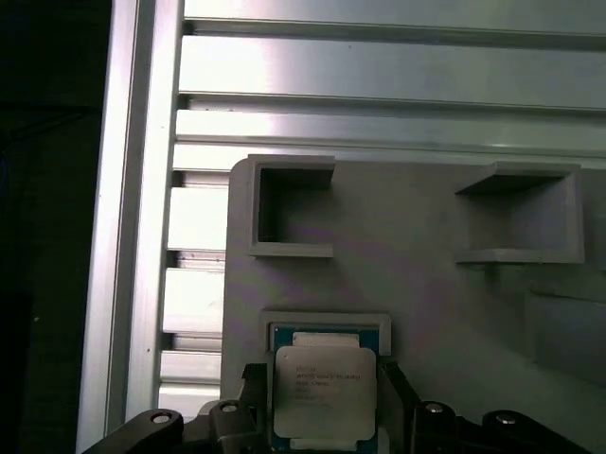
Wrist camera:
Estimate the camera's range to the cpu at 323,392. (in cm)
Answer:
It's about 16 centimetres away.
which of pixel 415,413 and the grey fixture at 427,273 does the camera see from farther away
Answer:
The grey fixture at 427,273 is further away.
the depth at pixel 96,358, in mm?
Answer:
180 millimetres.
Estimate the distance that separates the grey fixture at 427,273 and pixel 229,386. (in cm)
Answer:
Roughly 11 centimetres in a straight line.
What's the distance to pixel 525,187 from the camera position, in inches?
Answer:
I'd say 6 inches.
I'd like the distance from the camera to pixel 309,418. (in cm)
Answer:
Approximately 15 centimetres.
